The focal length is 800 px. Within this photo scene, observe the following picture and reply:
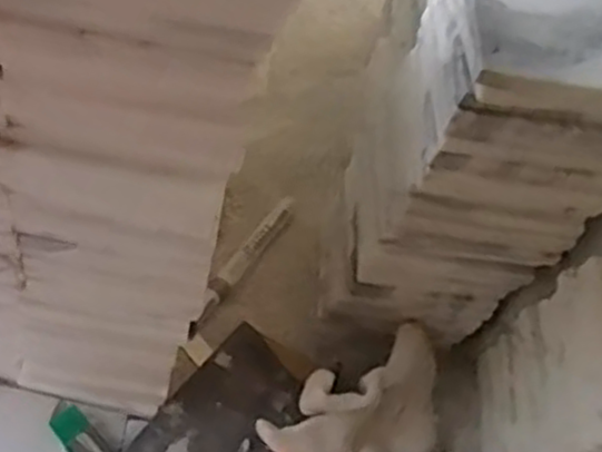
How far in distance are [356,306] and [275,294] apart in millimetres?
74

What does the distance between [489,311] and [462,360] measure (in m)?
0.064

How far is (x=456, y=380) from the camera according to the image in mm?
647

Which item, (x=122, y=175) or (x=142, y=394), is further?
(x=142, y=394)

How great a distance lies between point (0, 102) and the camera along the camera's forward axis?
1.020 feet

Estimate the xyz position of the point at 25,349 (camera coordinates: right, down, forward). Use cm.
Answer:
(-18.6, 8.4, 52.1)

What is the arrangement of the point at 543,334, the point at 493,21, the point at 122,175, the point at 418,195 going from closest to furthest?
the point at 122,175 → the point at 493,21 → the point at 418,195 → the point at 543,334

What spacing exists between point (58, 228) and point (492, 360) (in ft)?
1.148

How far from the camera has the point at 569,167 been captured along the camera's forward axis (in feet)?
1.515

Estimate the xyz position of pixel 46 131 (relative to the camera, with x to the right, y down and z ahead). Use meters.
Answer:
(-0.108, -0.040, 0.327)

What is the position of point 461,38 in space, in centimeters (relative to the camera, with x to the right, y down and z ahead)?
(8.0, -9.8, 43.8)

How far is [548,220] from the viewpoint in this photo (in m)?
0.496

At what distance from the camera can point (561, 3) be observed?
0.440 metres

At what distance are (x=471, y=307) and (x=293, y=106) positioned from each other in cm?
26.6

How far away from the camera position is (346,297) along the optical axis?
595mm

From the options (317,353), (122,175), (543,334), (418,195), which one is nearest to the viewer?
(122,175)

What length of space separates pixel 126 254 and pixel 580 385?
0.861 ft

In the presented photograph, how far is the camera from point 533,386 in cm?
54.1

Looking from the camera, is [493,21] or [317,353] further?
[317,353]

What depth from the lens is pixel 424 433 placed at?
0.593 metres

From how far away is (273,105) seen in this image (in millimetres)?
761

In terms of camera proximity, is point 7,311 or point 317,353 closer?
point 7,311

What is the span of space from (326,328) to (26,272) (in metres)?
0.267
